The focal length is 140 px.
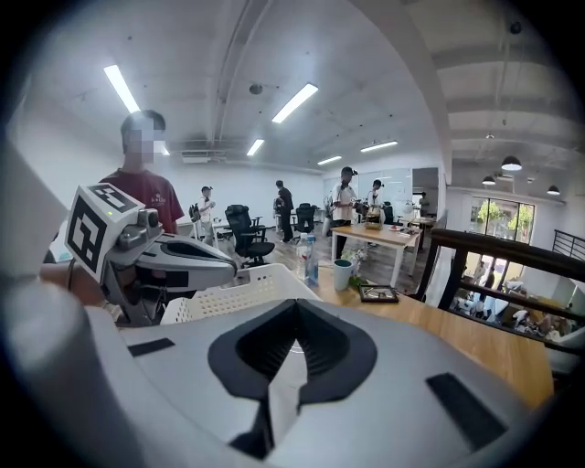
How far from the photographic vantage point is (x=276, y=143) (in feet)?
15.006

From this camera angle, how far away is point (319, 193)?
20.100 feet

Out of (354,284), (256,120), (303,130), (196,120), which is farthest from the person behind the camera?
(303,130)

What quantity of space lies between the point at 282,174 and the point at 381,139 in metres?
3.951

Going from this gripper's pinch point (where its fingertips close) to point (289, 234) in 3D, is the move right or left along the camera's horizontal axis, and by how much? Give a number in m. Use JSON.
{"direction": "left", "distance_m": 0.184}

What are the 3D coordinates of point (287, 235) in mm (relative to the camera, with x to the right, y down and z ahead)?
(-242, 113, 3854)

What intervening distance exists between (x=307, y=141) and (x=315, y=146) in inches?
23.44

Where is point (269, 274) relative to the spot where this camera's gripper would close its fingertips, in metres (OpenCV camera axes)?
(-0.062, 0.058, 0.235)

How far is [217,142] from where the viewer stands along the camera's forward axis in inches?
149.02

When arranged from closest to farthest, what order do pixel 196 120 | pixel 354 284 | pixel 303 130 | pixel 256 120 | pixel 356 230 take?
pixel 354 284, pixel 356 230, pixel 196 120, pixel 256 120, pixel 303 130

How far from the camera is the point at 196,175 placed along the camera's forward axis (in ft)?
13.283

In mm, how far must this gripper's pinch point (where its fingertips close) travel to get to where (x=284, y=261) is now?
2663

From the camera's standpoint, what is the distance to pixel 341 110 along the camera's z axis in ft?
9.036

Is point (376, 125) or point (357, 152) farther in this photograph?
point (357, 152)

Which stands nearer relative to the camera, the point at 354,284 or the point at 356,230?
the point at 354,284

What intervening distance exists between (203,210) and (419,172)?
6086 millimetres

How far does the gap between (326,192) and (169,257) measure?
633.0cm

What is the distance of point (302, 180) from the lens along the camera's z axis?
5.710 meters

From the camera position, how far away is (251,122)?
3.168 m

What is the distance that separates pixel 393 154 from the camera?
380.1 cm

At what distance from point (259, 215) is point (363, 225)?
402.8 cm

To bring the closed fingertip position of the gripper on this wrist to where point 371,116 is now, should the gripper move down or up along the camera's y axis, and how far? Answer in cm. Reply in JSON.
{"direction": "up", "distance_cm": 316.0}

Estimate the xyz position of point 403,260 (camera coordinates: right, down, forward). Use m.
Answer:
(2.116, 0.567, 2.299)

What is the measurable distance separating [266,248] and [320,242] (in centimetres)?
201.8

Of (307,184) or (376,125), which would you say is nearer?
(376,125)

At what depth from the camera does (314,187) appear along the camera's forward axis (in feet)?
19.674

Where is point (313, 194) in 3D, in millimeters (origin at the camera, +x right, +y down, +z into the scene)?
(752, -1649, 5993)
